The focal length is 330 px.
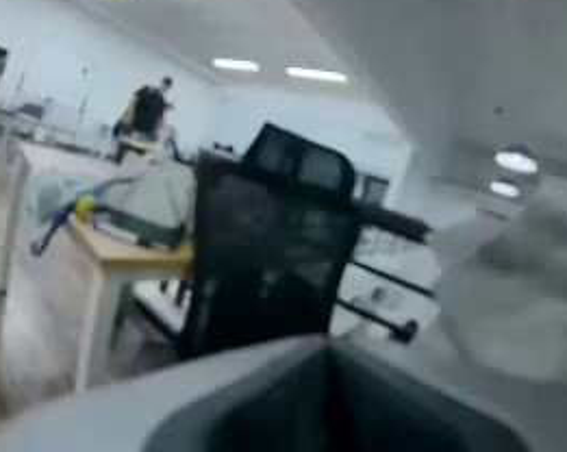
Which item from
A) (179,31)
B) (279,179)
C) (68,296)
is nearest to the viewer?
(279,179)

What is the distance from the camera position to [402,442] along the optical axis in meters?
0.08

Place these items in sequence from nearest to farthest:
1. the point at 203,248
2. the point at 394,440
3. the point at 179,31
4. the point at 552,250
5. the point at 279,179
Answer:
the point at 394,440 < the point at 552,250 < the point at 203,248 < the point at 279,179 < the point at 179,31

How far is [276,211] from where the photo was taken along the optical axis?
0.89m

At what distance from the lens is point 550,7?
6.825 ft

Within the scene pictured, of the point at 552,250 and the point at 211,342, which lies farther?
the point at 211,342

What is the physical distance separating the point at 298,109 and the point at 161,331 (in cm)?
515.3

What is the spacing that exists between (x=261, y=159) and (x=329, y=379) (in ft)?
2.60

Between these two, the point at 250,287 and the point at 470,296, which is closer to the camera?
the point at 470,296

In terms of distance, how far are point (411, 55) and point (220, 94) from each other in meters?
4.13

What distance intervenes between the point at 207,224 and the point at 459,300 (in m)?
0.71

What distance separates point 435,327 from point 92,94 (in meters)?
6.22

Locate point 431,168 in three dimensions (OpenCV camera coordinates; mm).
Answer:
(2990, -1125, 6099)

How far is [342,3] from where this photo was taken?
1.99 metres

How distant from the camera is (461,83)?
3896mm

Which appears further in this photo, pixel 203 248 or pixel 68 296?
pixel 68 296

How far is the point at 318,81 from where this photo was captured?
5444 mm

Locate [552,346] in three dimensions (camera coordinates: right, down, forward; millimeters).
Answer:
(122, 61, 120)

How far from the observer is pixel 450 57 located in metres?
3.46

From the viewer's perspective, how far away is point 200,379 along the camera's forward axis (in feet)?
0.27

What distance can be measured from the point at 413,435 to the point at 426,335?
103mm

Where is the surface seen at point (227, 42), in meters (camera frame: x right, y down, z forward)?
(-1.046, -3.153, 5.097)

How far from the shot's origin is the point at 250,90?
611.3 cm
